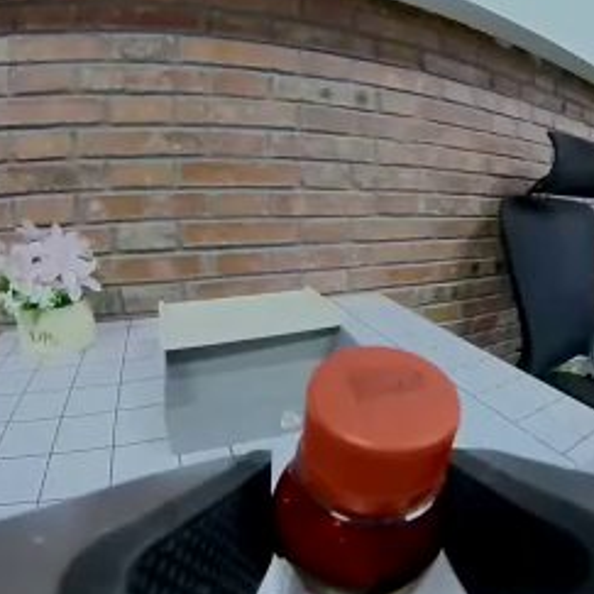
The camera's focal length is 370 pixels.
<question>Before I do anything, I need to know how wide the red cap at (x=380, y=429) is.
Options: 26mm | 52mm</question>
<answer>26mm</answer>
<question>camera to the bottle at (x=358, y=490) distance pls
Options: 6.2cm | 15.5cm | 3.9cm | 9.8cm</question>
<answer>6.2cm</answer>
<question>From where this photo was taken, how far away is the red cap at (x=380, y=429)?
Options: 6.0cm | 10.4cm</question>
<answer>6.0cm</answer>
